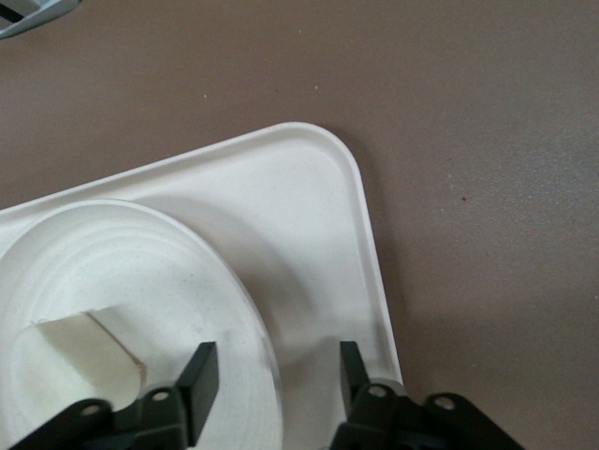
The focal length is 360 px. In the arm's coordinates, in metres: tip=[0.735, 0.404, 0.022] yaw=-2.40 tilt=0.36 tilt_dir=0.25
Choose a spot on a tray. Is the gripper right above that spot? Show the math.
Tray: pixel (271, 196)
Going straight down, the gripper lands at: (290, 348)
Error right in the image ≈ -0.008 m
Error up in the image ≈ 0.076 m
Image right, in the arm's axes = (cos(yaw), sin(yaw)) = (cos(-2.40), sin(-2.40)) = (-0.737, -0.675)
Image up, in the arm's axes = (-sin(yaw), cos(yaw)) = (0.675, -0.737)
Move = error right × image right + error up × image up = -0.008 × (-0.737, -0.675) + 0.076 × (0.675, -0.737) = (0.057, -0.051) m
Target = tip + move = (0.735, 0.404) + (0.057, -0.051) = (0.792, 0.353) m
Distance to move = √(0.057² + (-0.051)²) = 0.076 m
Lined up (within 0.02 m)? 0.076 ≥ 0.02, so no
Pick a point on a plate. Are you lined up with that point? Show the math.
Plate: pixel (117, 264)
Going straight down, the gripper lands at: (290, 348)
Error right in the image ≈ -0.100 m
Error up in the image ≈ 0.042 m
Image right, in the arm's axes = (cos(yaw), sin(yaw)) = (cos(-2.40), sin(-2.40)) = (-0.737, -0.675)
Image up, in the arm's axes = (-sin(yaw), cos(yaw)) = (0.675, -0.737)
Move = error right × image right + error up × image up = -0.100 × (-0.737, -0.675) + 0.042 × (0.675, -0.737) = (0.102, 0.037) m
Target = tip + move = (0.735, 0.404) + (0.102, 0.037) = (0.837, 0.441) m
Distance to move = √(0.102² + 0.037²) = 0.109 m
Lined up (within 0.02 m)? 0.109 ≥ 0.02, so no
